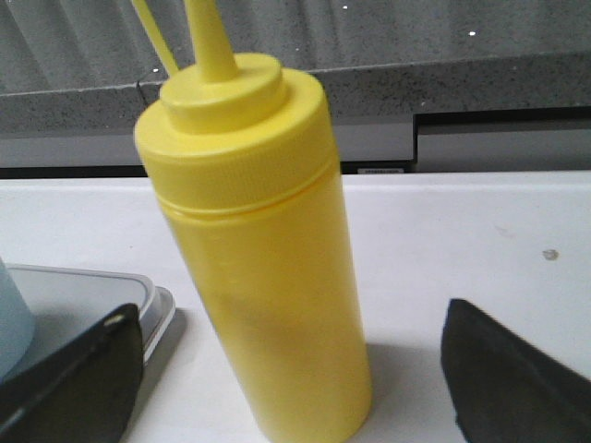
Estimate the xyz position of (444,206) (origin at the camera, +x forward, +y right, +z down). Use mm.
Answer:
(338, 113, -3)

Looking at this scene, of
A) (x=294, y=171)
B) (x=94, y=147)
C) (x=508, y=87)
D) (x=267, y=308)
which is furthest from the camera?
(x=94, y=147)

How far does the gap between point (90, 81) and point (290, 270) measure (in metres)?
0.349

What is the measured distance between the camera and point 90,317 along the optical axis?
0.257 meters

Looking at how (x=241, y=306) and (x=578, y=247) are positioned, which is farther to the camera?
(x=578, y=247)

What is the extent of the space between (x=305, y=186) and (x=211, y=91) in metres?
0.037

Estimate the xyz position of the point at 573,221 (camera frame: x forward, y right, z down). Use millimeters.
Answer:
(303, 186, 7)

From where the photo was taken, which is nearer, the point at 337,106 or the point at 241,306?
the point at 241,306

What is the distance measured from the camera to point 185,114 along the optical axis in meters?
0.124

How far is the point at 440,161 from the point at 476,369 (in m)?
0.307

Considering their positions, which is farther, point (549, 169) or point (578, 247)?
point (549, 169)

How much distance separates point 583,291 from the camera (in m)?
0.259

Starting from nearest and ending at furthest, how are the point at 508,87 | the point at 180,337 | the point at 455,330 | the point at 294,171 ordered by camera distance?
the point at 455,330 → the point at 294,171 → the point at 180,337 → the point at 508,87

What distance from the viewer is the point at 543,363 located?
8.3 centimetres

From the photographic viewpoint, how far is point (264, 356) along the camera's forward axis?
0.168 metres

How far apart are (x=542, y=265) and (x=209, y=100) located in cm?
24.3

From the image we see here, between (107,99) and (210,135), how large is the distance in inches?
12.38

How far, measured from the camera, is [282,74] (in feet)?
0.437

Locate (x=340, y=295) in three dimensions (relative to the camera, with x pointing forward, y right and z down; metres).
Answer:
(0.164, 0.017, 0.031)

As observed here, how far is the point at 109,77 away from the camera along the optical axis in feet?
1.350

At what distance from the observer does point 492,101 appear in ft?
1.050

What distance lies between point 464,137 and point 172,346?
10.50 inches

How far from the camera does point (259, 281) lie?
0.143 m
